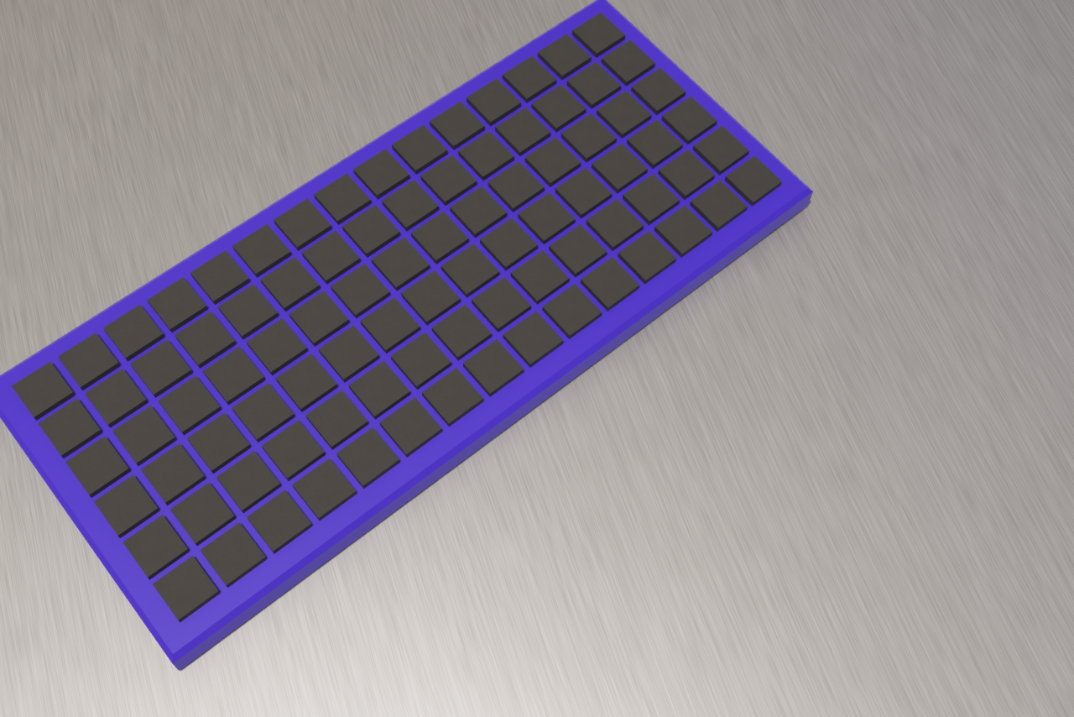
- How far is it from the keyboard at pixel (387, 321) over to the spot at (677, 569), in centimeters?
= 14.0
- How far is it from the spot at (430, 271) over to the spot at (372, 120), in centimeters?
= 8.7
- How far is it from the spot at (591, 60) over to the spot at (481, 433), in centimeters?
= 17.5
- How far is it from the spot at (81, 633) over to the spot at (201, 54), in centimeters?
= 25.3
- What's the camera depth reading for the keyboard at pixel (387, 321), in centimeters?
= 48.6
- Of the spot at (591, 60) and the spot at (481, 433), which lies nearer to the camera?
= spot at (481, 433)
